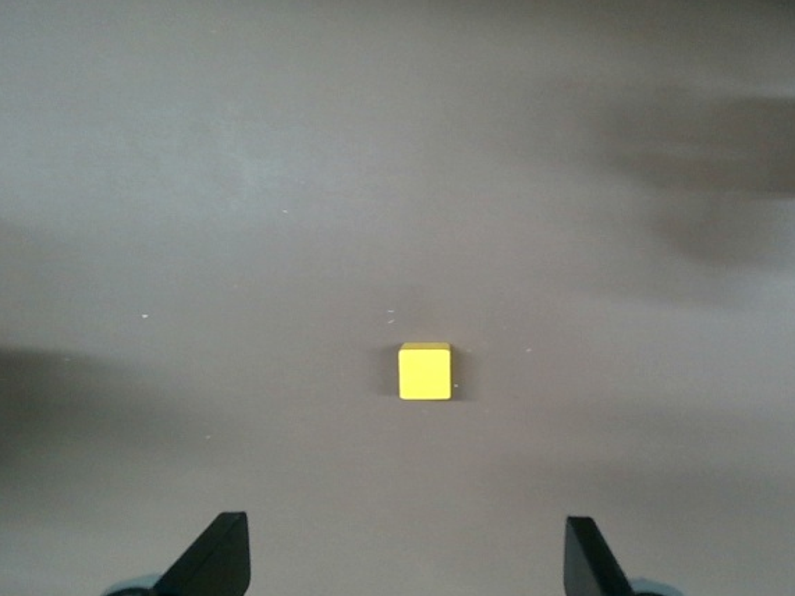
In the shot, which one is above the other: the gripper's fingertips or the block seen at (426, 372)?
the block seen at (426, 372)
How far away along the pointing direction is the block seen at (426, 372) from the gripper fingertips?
36.6 centimetres
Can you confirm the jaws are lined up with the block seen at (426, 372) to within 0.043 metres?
yes
